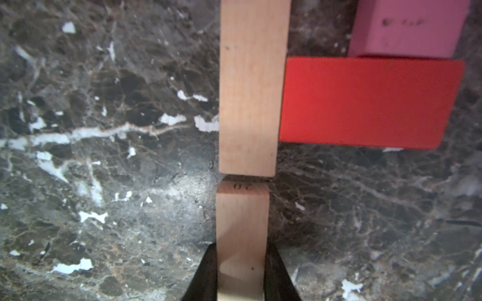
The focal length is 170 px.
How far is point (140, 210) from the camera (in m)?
0.10
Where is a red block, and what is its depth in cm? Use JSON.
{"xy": [365, 103], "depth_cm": 6.3}
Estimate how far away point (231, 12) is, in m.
0.06
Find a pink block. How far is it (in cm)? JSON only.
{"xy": [409, 26], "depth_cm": 5.7}
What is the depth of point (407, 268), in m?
0.09
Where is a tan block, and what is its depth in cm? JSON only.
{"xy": [249, 85], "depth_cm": 6.5}
